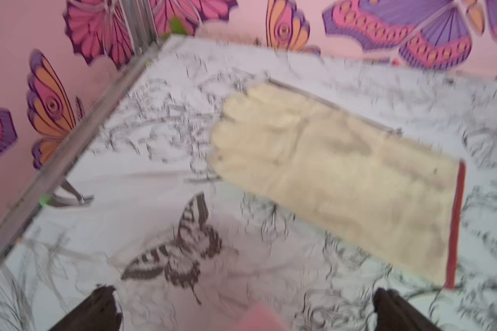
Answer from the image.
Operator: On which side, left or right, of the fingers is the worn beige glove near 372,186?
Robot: I'd say right.
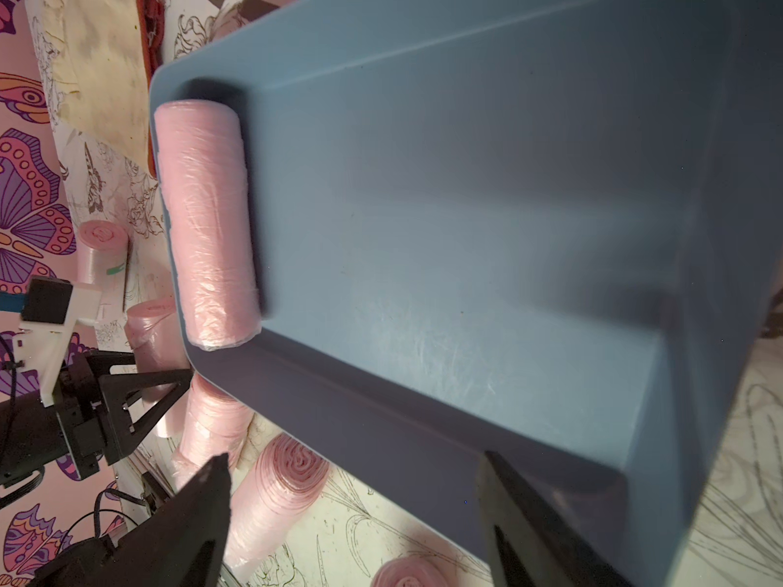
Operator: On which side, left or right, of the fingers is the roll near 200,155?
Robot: I'd say left.
